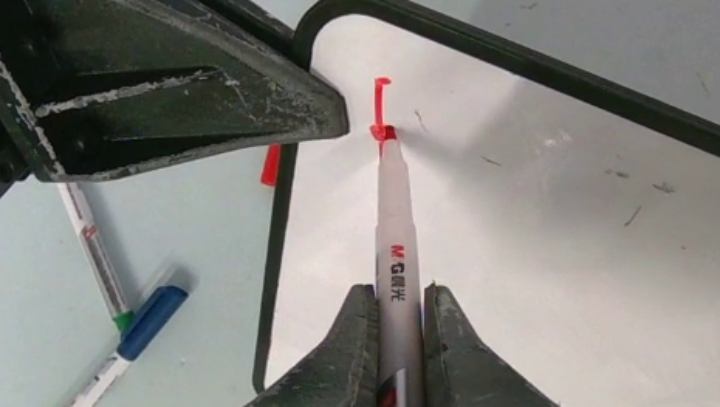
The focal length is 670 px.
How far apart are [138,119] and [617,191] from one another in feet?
0.43

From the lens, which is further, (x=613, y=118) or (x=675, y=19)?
(x=675, y=19)

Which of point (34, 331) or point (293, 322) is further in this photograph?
point (34, 331)

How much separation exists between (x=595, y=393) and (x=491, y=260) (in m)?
0.06

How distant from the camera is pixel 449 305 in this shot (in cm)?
12.5

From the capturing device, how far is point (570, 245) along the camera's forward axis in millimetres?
185

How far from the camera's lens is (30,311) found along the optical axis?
0.35m

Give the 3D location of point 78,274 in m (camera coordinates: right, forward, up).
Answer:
(-0.144, 0.352, -0.037)

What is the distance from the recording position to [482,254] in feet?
0.66

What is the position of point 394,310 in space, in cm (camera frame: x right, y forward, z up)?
(0.7, 12.2, -2.0)

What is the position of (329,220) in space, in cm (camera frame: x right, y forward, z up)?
(-1.0, 22.0, -0.6)

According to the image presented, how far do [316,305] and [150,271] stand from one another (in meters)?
0.14

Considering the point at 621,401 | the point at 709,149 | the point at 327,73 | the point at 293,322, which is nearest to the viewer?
the point at 709,149

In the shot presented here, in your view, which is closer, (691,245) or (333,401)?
(333,401)

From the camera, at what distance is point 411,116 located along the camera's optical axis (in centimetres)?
18.0

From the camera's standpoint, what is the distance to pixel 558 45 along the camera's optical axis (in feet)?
1.11

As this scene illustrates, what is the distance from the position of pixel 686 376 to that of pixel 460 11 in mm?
220

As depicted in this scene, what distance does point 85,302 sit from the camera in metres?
0.35

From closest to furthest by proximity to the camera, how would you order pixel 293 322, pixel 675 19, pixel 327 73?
pixel 327 73
pixel 293 322
pixel 675 19

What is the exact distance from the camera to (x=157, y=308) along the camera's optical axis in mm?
336

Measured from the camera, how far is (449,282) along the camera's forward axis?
21.2cm

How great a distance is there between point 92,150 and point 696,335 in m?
0.18

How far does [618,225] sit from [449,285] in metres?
0.06
